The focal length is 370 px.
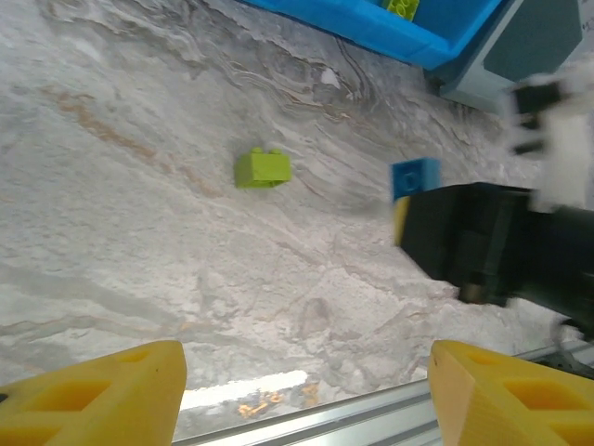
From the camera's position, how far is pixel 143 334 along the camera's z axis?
232mm

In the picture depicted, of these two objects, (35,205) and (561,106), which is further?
(35,205)

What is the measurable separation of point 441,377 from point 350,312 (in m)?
0.24

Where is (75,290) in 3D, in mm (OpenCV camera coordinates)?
(-134, 40, 214)

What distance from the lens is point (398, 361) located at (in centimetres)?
35.3

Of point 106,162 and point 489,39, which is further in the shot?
point 489,39

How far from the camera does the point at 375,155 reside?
1.200 feet

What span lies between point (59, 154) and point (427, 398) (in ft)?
1.26

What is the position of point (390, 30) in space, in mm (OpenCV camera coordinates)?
(79, -173, 323)

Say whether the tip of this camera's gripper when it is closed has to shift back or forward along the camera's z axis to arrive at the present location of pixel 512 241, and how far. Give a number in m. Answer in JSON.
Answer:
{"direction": "forward", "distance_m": 0.095}

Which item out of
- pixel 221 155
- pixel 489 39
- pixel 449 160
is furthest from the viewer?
pixel 449 160

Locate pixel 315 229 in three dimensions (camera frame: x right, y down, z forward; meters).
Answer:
(0.012, 0.005, 0.315)

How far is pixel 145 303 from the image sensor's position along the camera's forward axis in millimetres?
234

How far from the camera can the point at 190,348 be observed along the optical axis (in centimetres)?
24.7

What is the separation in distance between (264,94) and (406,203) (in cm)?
15.0

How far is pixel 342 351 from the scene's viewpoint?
31.8 centimetres

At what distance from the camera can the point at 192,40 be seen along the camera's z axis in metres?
0.27

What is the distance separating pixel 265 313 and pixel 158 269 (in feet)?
0.29

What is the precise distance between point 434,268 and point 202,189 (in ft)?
0.55

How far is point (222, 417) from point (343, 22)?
0.33 m

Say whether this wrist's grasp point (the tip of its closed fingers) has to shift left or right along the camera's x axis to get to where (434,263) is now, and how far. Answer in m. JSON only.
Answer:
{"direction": "right", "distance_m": 0.079}

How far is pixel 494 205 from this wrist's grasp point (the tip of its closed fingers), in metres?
0.14

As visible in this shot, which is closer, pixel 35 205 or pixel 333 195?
pixel 35 205

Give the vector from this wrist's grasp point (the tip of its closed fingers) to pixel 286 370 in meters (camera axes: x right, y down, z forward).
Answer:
(-0.013, 0.080, 0.193)

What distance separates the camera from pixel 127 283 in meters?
0.23

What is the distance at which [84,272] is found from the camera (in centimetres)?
21.8

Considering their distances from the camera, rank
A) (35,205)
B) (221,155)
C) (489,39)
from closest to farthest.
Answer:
1. (35,205)
2. (221,155)
3. (489,39)
